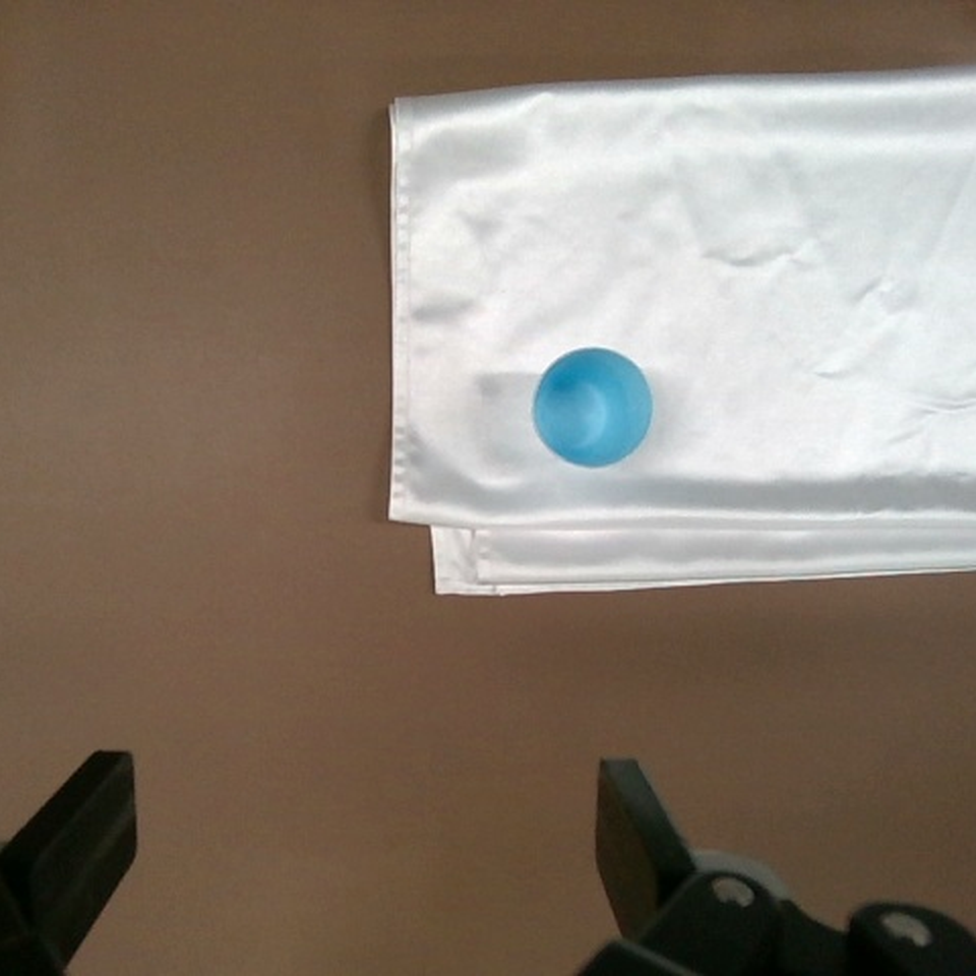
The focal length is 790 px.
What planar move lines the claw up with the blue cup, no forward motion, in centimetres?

right: 11.9, then up: 9.0

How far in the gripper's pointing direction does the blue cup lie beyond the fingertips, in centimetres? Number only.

32.8

